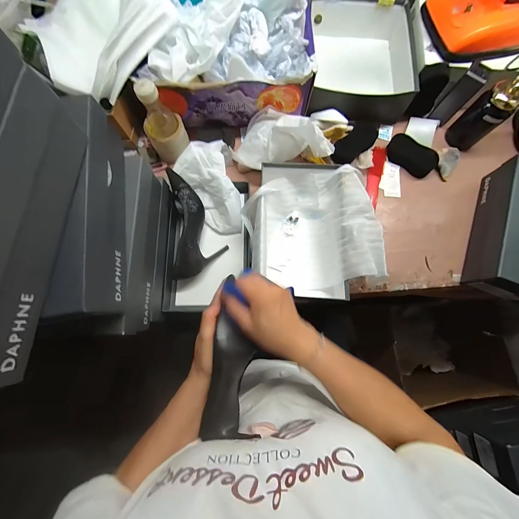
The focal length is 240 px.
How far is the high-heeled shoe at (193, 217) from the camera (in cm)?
54.3
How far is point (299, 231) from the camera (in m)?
0.482
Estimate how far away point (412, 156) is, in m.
0.602
